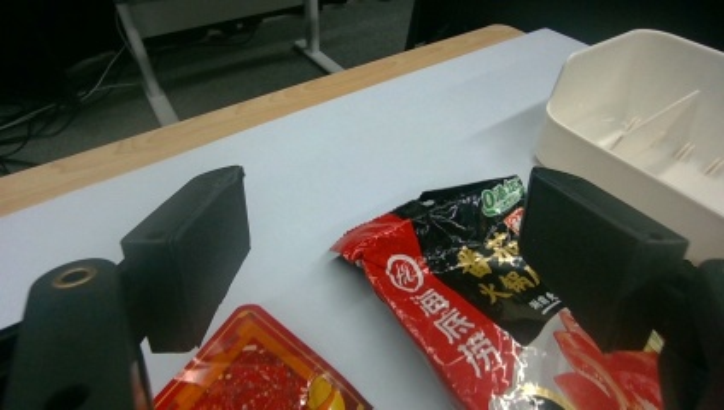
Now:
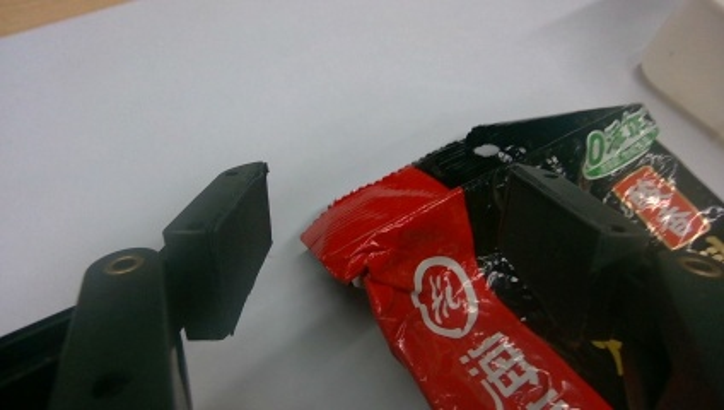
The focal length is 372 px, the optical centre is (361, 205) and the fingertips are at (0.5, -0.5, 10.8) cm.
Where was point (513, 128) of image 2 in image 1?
[443, 191]
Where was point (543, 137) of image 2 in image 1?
[459, 194]
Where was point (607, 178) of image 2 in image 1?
[498, 215]
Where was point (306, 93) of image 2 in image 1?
[330, 179]
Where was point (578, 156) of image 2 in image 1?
[479, 203]
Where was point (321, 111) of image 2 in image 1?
[339, 189]
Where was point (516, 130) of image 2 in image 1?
[445, 192]
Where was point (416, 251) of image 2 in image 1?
[388, 250]
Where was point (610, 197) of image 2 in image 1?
[500, 226]
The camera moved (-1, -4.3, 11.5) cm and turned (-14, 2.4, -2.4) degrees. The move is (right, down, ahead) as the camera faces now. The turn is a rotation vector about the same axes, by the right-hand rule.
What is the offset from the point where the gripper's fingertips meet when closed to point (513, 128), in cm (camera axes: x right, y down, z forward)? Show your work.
In image 1: (443, 191)
Lens distortion: small
With the camera's turn undone = (443, 191) rotated by (14, -2.4, 2.4) degrees = (432, 101)
Shift in x = 432 - 513 = -81 px
Pixels from centre = 432 - 361 = 71 px
Depth = (focal length · move right - pixels from centre · move ahead) / shift = (372 · (-1) - 71 · 11.5) / (-81) = (-372 - 816.5) / (-81) = -1188.5 / (-81) = 14.7 cm
Right of the camera = (x - centre x) · depth / focal length = (513 - 361) · 14.7 / 372 = 6.0 cm
Down from the camera = (y - centre y) · depth / focal length = (128 - 205) · 14.7 / 372 = -3.0 cm
Offset = (right, down, depth) - fingertips = (6.0, -3.0, 14.7) - (0.5, -0.5, 10.8) = (5.5, -2.5, 3.9) cm
Would closing now pinch that exact spot? no
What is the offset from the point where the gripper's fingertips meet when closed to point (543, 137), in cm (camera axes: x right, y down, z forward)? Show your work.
In image 1: (459, 194)
Lens distortion: small
With the camera's turn undone = (459, 194) rotated by (14, -2.4, 2.4) degrees = (448, 105)
Shift in x = 448 - 543 = -95 px
Pixels from centre = 448 - 361 = 87 px
Depth = (focal length · move right - pixels from centre · move ahead) / shift = (372 · (-1) - 87 · 11.5) / (-95) = (-372 - 1000.5) / (-95) = -1372.5 / (-95) = 14.4 cm
Right of the camera = (x - centre x) · depth / focal length = (543 - 361) · 14.4 / 372 = 7.0 cm
Down from the camera = (y - centre y) · depth / focal length = (137 - 205) · 14.4 / 372 = -2.6 cm
Offset = (right, down, depth) - fingertips = (7.0, -2.6, 14.4) - (0.5, -0.5, 10.8) = (6.5, -2.1, 3.6) cm
Would closing now pinch that exact spot? no
